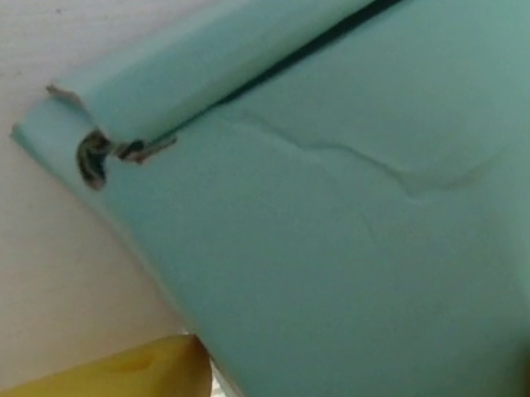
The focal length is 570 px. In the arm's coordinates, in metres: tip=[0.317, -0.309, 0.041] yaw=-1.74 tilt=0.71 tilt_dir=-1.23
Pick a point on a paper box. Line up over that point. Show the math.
Paper box: at (469, 140)
Going straight down, the gripper lands at: (360, 365)
Gap right in the image ≈ 0.008 m
Gap up in the image ≈ 0.038 m
Image right, in the arm's axes = (cos(yaw), sin(yaw)) = (cos(-1.74), sin(-1.74)) = (-0.168, -0.986)
Image up, in the arm's axes = (-sin(yaw), cos(yaw)) = (0.986, -0.168)
Move = gap right × image right + gap up × image up = 0.008 × (-0.168, -0.986) + 0.038 × (0.986, -0.168) = (0.036, -0.014) m
Goal = tip + move = (0.317, -0.309) + (0.036, -0.014) = (0.353, -0.323) m
Length of the move = √(0.036² + (-0.014)²) = 0.039 m
Already lined up (within 0.02 m)? 0.039 ≥ 0.02, so no
